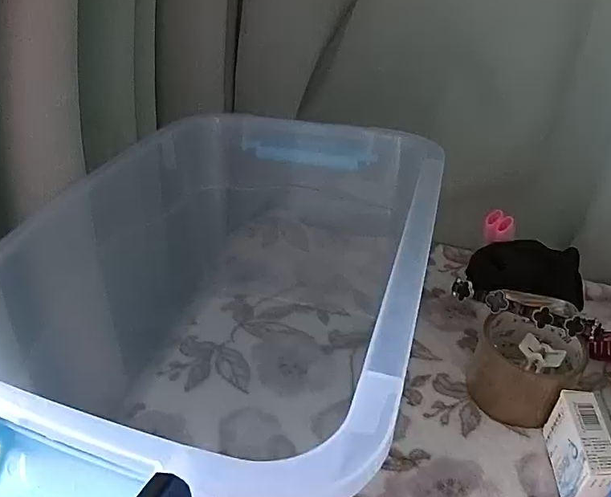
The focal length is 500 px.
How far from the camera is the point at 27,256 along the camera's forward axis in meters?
0.234

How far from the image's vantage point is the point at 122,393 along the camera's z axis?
1.086 feet

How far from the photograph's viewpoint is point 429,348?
0.386 metres

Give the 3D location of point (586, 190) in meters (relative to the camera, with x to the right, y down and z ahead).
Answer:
(0.265, -0.065, 0.419)

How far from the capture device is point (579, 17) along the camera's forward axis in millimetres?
344

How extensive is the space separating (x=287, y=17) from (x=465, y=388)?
35.8 cm

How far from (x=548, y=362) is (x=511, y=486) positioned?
0.316ft

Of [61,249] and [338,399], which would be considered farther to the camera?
[338,399]

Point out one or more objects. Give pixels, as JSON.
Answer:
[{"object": "clear storage bin", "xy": [175, 299]}]

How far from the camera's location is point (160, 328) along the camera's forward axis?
15.35 inches

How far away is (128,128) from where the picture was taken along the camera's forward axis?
1.221 feet

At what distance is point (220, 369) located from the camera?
0.360 meters

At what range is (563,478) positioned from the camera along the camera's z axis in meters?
0.261

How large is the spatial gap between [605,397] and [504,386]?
11.0 cm

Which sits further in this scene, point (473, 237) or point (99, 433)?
point (473, 237)

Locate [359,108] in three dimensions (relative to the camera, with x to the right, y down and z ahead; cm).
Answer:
(4.7, -13.4, 45.6)

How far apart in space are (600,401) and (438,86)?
1.003 ft

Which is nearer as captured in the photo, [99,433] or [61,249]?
[99,433]
